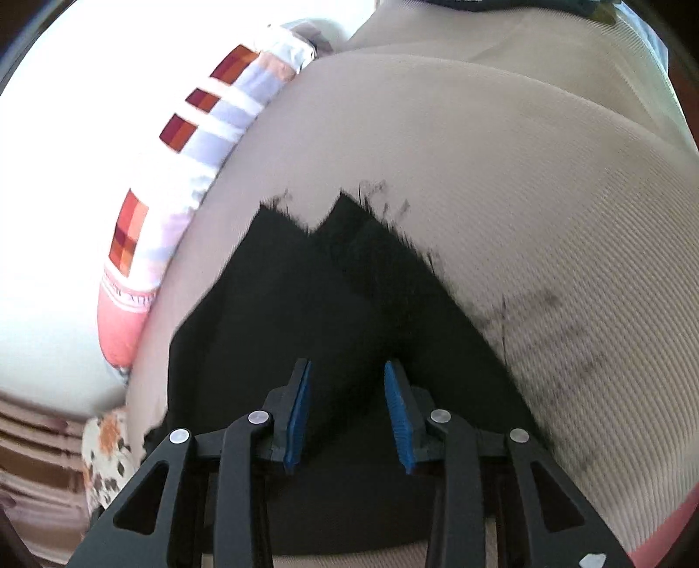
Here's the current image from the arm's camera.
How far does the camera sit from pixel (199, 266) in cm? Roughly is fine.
31 cm.
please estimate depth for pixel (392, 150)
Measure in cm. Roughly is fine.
15 cm.
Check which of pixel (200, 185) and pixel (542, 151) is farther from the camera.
Pixel (200, 185).
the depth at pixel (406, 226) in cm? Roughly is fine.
13 cm.
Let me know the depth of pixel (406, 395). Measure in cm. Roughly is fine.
8 cm.
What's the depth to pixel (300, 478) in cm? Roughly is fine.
13 cm.
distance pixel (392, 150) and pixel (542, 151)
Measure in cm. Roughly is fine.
9 cm.
